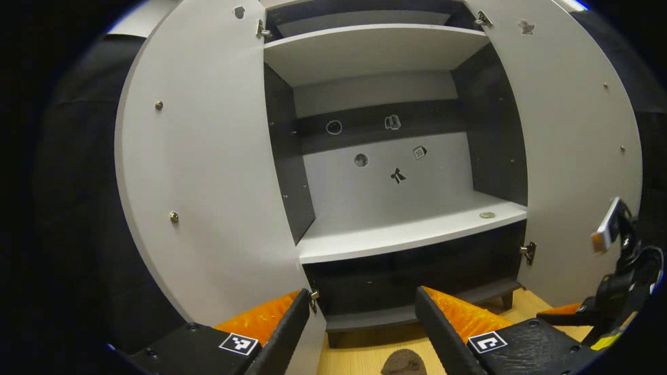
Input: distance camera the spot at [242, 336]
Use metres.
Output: 0.071 m.
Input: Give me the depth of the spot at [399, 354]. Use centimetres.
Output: 29.2 cm.
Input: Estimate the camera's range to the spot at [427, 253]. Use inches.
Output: 20.0 in.
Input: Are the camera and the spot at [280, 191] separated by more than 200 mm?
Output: Yes.
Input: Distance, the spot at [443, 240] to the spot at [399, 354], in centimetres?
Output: 28.7 cm.
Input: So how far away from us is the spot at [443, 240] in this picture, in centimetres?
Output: 29.8 cm.
